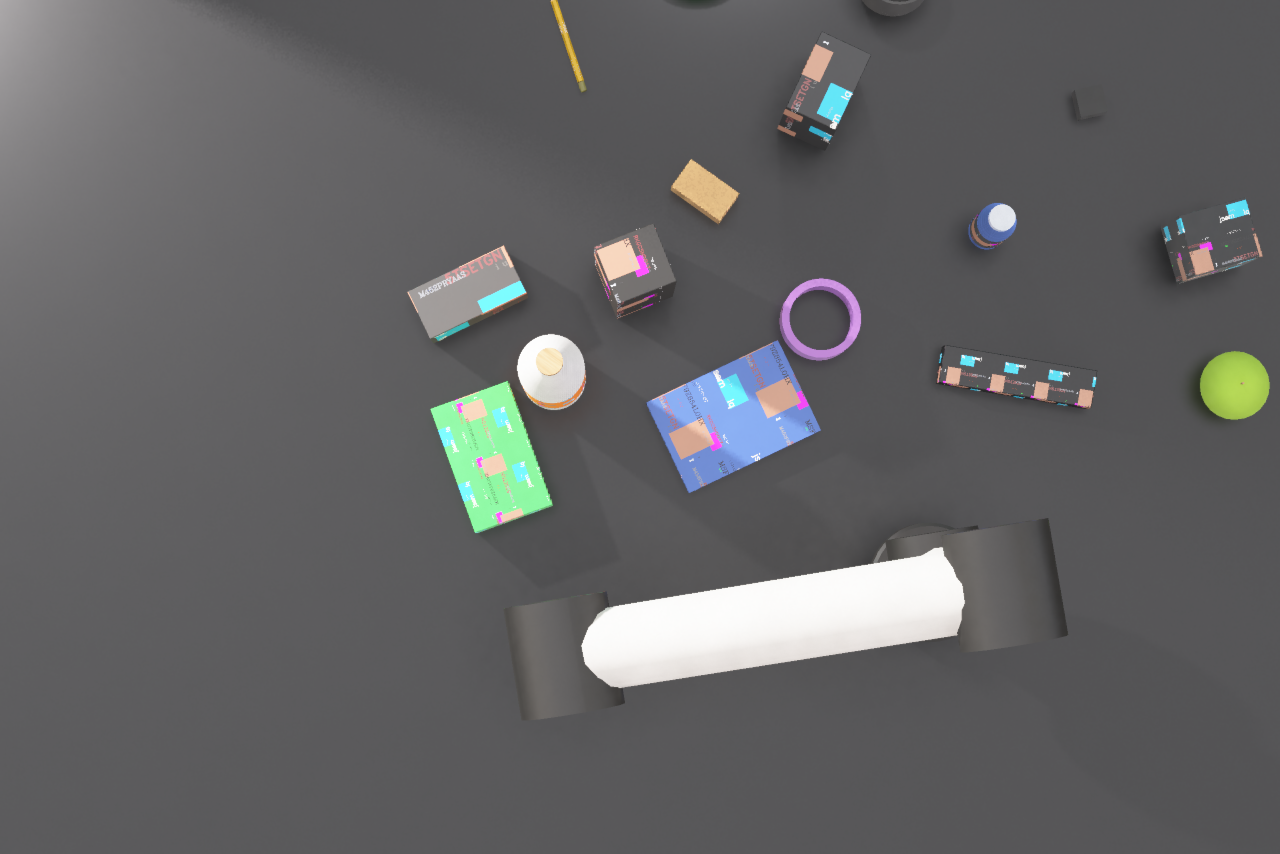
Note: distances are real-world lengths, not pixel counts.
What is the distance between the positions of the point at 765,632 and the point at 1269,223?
98.4 centimetres

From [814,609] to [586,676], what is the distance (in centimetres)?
24.7

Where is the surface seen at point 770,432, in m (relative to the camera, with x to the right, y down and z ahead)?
(0.155, 0.007, 3.504)

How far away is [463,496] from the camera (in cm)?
345.7

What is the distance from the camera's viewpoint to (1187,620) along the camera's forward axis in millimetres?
3523

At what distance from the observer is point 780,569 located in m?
3.52

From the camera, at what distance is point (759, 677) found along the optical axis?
11.529 ft

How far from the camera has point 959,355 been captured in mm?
3497

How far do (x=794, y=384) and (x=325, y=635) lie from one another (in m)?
0.63

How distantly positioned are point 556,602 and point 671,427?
1.824 feet

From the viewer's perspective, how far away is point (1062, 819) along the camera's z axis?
3511 millimetres

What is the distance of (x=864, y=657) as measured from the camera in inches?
138.45

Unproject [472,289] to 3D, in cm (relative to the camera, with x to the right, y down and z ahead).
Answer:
(-19.6, -16.1, 346.1)

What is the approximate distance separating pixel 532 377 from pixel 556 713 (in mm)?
473

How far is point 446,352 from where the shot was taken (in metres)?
3.53

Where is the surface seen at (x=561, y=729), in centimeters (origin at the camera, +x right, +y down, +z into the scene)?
(-9.3, 35.9, 350.8)

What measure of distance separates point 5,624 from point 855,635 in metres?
1.13

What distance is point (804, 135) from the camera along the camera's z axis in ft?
11.49
